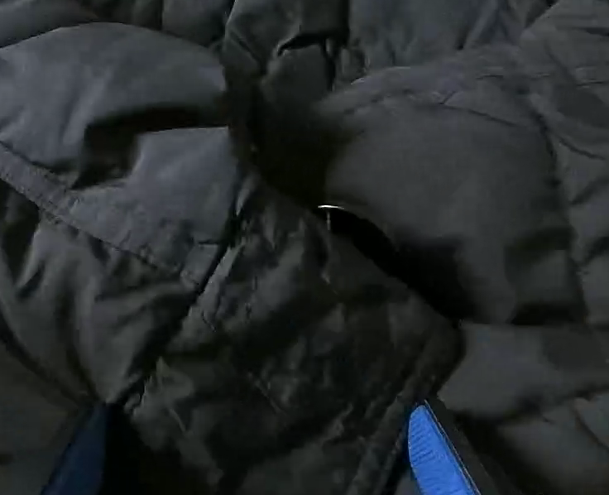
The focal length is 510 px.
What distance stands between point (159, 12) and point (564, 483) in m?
0.28

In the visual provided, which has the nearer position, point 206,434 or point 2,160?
point 206,434

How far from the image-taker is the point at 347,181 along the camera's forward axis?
139 millimetres

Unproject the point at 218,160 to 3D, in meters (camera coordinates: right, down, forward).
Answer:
(-0.020, -0.021, 0.120)

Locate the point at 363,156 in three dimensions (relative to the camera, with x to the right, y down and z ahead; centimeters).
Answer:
(1.7, -2.6, 14.1)

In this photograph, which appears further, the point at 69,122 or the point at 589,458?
the point at 69,122

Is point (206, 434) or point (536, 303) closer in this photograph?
point (206, 434)

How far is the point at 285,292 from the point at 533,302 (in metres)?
0.07

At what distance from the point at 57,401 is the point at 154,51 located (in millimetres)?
103

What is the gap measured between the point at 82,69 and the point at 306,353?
10.4 centimetres

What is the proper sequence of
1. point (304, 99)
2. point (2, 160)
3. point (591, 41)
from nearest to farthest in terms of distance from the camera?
point (2, 160)
point (591, 41)
point (304, 99)

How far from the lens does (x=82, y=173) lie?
0.12 metres

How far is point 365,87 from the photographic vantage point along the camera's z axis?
0.16 metres

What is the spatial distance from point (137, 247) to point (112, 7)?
8.05 inches

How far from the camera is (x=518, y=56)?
0.15m

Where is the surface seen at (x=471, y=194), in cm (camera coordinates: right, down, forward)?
(4.6, -1.5, 13.3)

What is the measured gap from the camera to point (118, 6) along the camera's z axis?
0.25m

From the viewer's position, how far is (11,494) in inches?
2.64

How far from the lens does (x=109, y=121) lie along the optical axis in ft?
0.41

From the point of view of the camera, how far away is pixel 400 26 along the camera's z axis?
0.786ft

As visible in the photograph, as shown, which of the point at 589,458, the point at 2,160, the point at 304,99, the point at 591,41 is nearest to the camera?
the point at 589,458

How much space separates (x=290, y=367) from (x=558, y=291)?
3.01 inches

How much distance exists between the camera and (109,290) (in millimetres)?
111
